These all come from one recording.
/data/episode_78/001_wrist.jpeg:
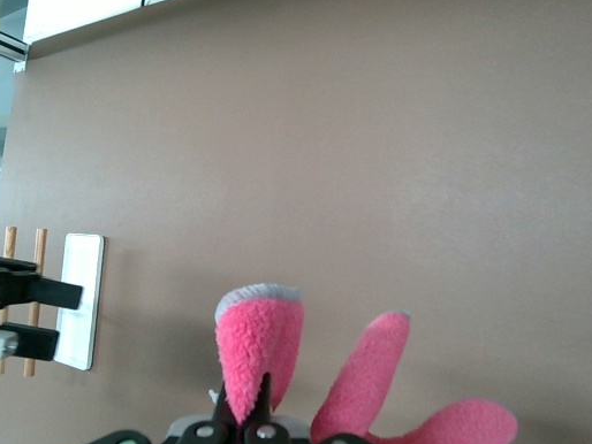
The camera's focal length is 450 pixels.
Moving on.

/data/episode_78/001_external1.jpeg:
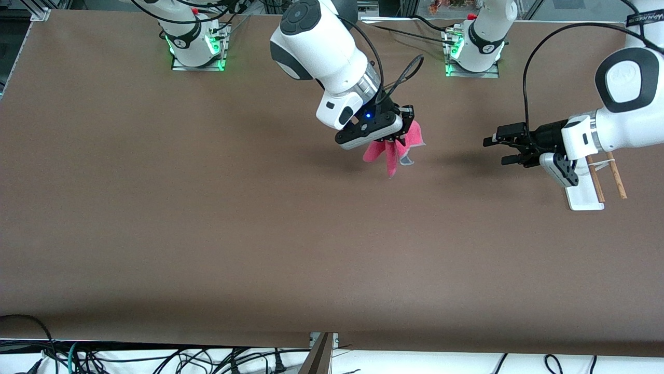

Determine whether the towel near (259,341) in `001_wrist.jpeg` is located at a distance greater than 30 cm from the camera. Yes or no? no
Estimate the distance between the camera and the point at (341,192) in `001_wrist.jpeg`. 54.3 cm
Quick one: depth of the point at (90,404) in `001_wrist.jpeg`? 72.9 cm
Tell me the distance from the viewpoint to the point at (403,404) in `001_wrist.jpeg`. 46.5 cm
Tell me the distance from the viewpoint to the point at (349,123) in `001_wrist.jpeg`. 55.2 cm
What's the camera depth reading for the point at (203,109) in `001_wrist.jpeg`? 68.1 cm
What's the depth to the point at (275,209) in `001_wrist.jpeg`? 58.7 cm
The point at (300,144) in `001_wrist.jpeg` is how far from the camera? 58.3 cm
